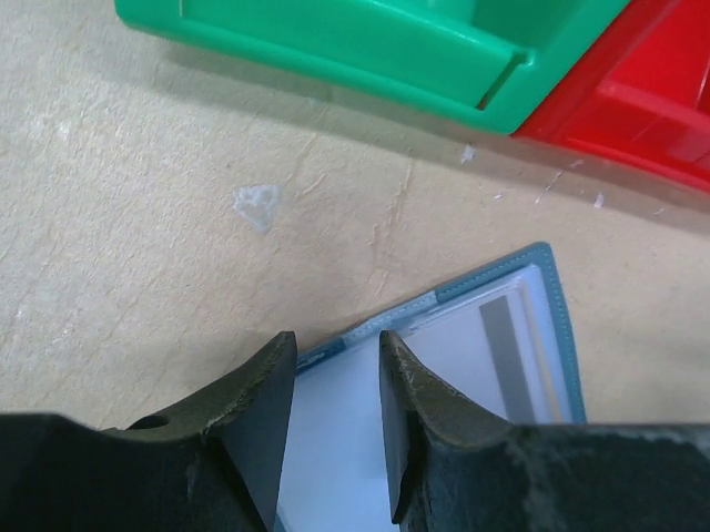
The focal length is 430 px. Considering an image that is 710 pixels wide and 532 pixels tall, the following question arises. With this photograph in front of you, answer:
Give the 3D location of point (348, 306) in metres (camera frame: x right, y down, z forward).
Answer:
(-0.005, 0.015, 0.171)

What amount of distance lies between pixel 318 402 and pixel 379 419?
0.029 m

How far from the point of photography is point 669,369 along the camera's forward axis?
0.750ft

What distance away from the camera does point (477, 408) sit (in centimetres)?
8.3

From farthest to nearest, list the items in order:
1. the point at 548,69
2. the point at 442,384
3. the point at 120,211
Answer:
the point at 120,211 > the point at 548,69 > the point at 442,384

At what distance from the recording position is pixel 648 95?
0.450 ft

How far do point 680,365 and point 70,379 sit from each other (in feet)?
0.939

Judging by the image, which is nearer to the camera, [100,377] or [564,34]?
[564,34]

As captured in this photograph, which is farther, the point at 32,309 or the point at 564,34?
the point at 32,309

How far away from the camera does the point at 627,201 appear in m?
0.200

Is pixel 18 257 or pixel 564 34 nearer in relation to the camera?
pixel 564 34

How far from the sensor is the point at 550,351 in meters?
0.203

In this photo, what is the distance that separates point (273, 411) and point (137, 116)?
0.105 metres

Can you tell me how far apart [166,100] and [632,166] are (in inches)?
6.55

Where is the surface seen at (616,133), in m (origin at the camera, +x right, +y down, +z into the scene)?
(0.086, -0.046, 0.144)

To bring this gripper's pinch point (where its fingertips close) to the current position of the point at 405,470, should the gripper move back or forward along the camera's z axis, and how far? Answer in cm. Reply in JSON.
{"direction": "back", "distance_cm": 7.3}

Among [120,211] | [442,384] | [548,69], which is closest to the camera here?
[442,384]

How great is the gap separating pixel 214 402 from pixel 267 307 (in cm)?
8.0

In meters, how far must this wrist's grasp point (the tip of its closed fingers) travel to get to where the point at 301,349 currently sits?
0.027

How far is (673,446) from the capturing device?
3.2cm

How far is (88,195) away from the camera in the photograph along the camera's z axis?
139mm

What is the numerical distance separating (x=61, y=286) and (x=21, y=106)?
57 millimetres

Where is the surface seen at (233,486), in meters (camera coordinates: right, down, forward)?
(-0.021, 0.035, 0.070)

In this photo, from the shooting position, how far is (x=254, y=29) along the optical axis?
4.40 inches

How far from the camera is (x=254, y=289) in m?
0.160

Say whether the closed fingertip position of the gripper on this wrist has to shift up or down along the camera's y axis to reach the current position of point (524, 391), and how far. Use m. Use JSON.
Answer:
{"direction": "down", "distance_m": 0.033}

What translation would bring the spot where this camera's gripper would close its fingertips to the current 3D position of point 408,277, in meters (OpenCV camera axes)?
(0.028, -0.022, 0.028)
